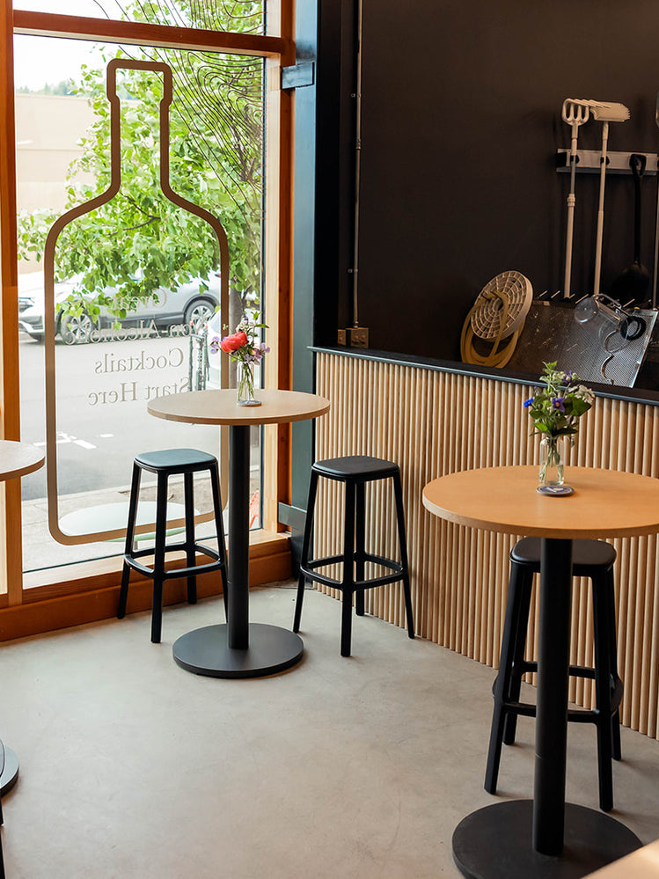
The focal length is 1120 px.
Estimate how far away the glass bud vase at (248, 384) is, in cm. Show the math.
Edges: (249, 363), (246, 406)
Real size ~ 15.9 cm
Size in pixels = sqrt((249 - 246)**2 + (406 - 363)**2) = 43 px
Depth = focal length * real size / size in pixels = 1120 * 15.9 / 43 = 414.1 cm
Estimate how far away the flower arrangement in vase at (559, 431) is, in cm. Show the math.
Edges: (567, 372), (539, 493)
Real size ~ 31.5 cm
Size in pixels = sqrt((567 - 539)**2 + (493 - 372)**2) = 124 px
Depth = focal length * real size / size in pixels = 1120 * 31.5 / 124 = 284.5 cm
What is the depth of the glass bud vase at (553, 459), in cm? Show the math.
Edges: (545, 433), (539, 486)
Real size ~ 13.9 cm
Size in pixels = sqrt((545 - 539)**2 + (486 - 433)**2) = 53 px
Depth = focal length * real size / size in pixels = 1120 * 13.9 / 53 = 293.7 cm
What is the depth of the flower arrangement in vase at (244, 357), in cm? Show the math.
Edges: (247, 310), (251, 406)
Real size ~ 35.6 cm
Size in pixels = sqrt((251 - 247)**2 + (406 - 310)**2) = 96 px
Depth = focal length * real size / size in pixels = 1120 * 35.6 / 96 = 415.3 cm
